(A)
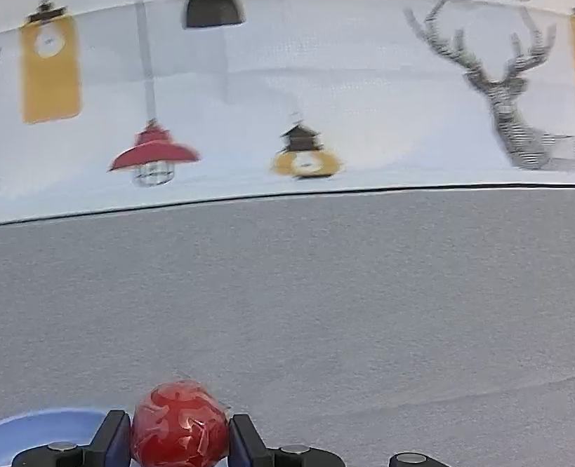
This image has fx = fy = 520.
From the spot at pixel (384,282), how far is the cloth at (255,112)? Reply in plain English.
The 3D distance between the spot at pixel (384,282) and the cloth at (255,112) comes to 0.22 metres.
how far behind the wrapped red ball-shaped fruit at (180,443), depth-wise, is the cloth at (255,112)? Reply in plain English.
The difference in camera distance, the cloth at (255,112) minus the wrapped red ball-shaped fruit at (180,443), is 0.37 metres.
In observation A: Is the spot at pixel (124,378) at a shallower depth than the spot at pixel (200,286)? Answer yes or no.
yes
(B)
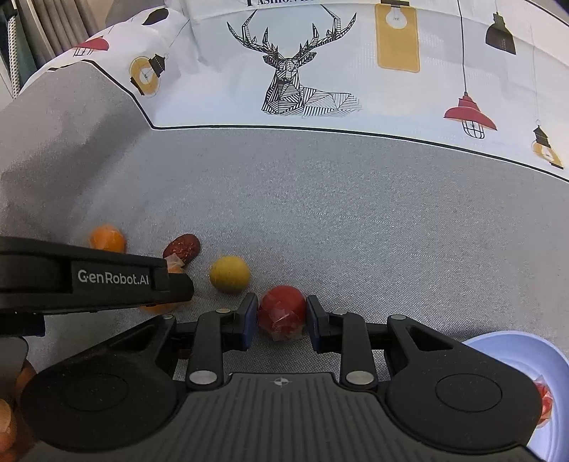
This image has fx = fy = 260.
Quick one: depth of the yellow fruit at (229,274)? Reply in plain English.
The z-distance from the camera to the yellow fruit at (229,274) is 0.17 metres.
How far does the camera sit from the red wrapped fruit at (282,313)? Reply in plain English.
From the viewpoint of this photo, the red wrapped fruit at (282,313) is 0.13 metres away.
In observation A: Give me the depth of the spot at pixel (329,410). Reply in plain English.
From the lens, the spot at pixel (329,410) is about 0.28 metres away.
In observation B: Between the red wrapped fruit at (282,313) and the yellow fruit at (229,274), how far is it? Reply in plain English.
From the yellow fruit at (229,274) to the red wrapped fruit at (282,313) it is 0.06 metres.
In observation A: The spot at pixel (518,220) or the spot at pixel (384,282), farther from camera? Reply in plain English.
Between the spot at pixel (518,220) and the spot at pixel (384,282), the more distant from the lens is the spot at pixel (518,220).
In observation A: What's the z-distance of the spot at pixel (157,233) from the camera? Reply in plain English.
The photo places the spot at pixel (157,233) at a depth of 0.40 metres.
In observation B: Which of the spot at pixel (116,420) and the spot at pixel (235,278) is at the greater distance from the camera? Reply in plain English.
Ranking the spot at pixel (116,420) and the spot at pixel (235,278) by depth, the farther comes out as the spot at pixel (235,278).
